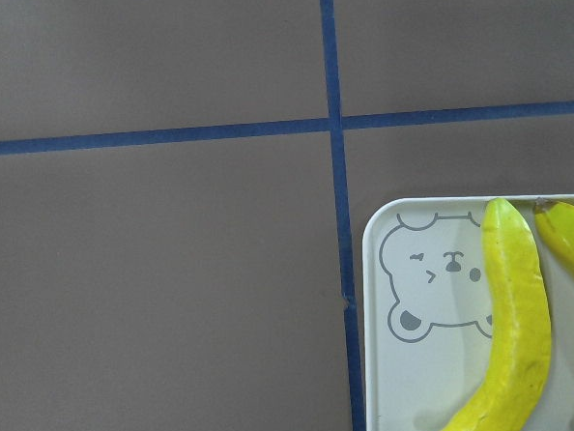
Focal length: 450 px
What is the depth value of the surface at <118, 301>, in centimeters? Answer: 33.9 cm
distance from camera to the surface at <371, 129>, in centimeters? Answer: 34.4 cm
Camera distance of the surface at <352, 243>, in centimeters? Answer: 34.4 cm
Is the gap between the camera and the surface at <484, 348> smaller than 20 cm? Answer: no
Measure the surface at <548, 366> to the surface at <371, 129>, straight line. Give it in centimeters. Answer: 21.7 cm
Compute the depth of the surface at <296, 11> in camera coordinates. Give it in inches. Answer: 13.4 in
